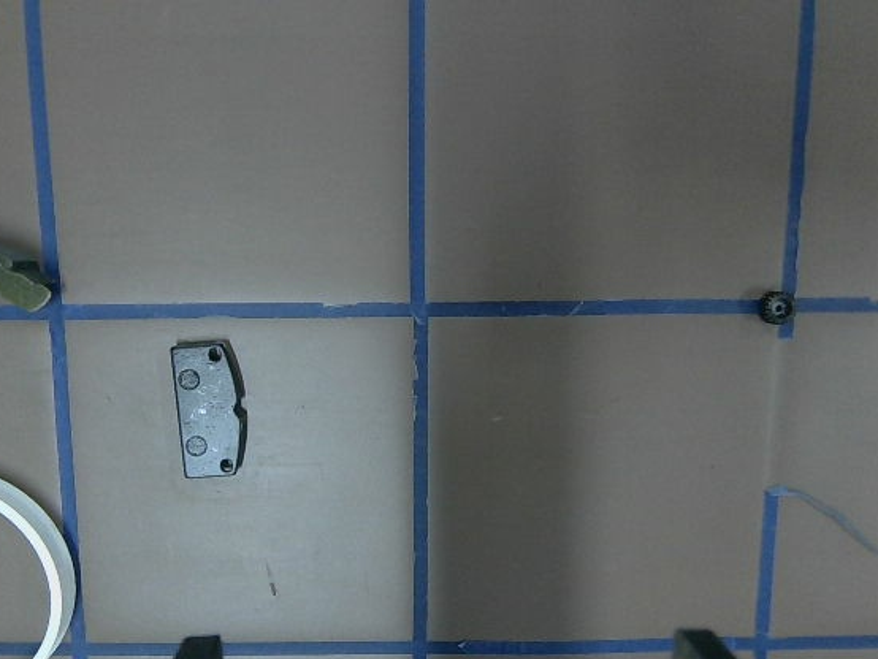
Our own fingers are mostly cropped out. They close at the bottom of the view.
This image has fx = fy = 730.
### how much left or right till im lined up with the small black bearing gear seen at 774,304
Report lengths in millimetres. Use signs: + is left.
-236

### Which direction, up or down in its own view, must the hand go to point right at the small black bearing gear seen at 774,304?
up

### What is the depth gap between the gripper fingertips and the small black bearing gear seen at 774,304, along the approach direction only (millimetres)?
326

